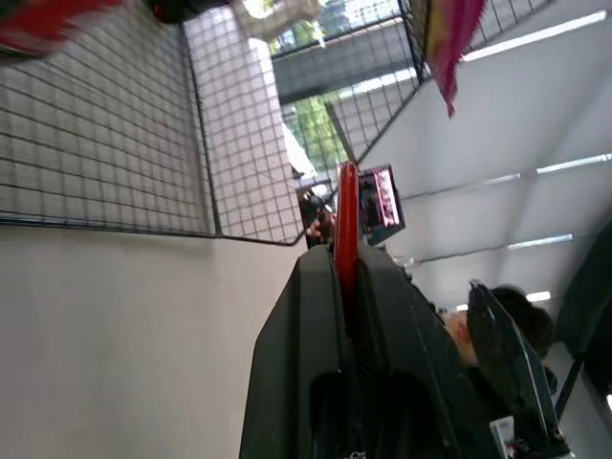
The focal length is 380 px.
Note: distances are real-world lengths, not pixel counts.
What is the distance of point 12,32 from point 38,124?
4.52 inches

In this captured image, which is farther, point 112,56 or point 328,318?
point 112,56

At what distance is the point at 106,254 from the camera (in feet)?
0.706

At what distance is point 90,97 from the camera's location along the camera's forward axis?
228mm

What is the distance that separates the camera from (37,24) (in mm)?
94

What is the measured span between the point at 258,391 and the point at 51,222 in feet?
0.569

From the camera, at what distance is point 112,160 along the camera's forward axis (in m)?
0.235

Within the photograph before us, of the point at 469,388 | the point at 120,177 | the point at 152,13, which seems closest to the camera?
the point at 469,388

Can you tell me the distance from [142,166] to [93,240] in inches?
2.88

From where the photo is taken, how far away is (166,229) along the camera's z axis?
273 mm

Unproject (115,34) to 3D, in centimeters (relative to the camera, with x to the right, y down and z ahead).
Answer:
(-13.6, -13.9, 26.4)

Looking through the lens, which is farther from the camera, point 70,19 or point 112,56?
point 112,56

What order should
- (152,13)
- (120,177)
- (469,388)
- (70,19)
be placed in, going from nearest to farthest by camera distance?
(469,388) → (70,19) → (120,177) → (152,13)

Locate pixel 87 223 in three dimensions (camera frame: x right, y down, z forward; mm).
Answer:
(-121, -4, 206)

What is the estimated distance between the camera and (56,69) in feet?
0.682

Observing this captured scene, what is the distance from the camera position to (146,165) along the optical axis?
26.7 cm

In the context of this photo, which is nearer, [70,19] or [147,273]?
[70,19]

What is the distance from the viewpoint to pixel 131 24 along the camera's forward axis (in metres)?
0.285

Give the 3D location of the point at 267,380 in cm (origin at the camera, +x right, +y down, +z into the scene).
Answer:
(-0.7, 2.4, 6.2)

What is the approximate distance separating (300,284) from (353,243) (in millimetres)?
15

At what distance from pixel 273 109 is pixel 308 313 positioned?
57.5 centimetres

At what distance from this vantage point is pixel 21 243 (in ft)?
0.553

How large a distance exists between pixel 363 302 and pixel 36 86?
0.699 ft
